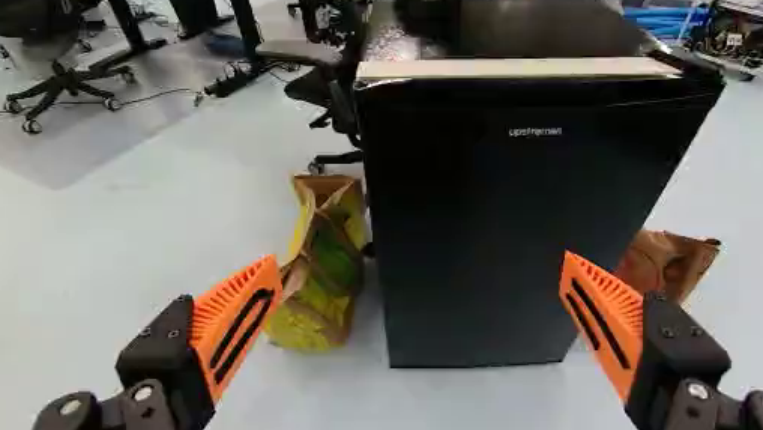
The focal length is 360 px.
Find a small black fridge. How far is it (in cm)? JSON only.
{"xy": [530, 124], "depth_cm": 46.3}
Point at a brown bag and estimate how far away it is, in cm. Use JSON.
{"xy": [667, 263], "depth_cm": 92.3}
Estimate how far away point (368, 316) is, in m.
1.06
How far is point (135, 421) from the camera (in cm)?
9.6
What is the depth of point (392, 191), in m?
0.54
